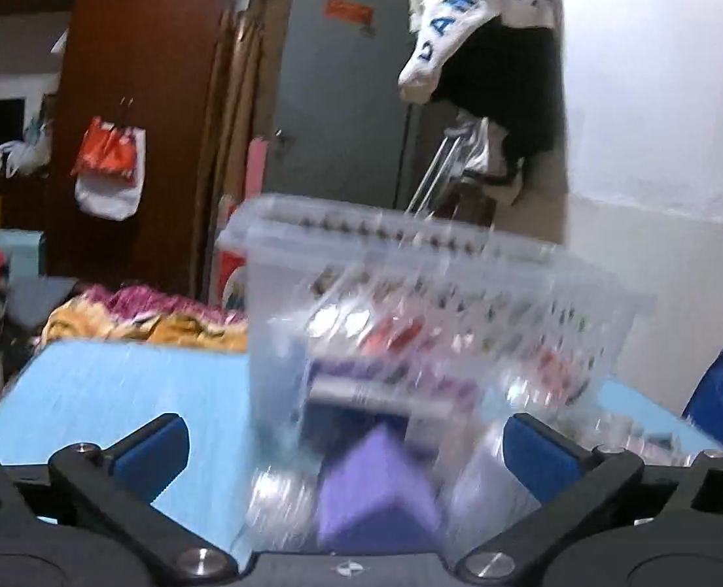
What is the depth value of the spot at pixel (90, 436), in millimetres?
It's about 240 millimeters away.
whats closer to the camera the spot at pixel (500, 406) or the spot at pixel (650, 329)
The spot at pixel (500, 406).
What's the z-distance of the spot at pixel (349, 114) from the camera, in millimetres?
Roughly 2526 millimeters.
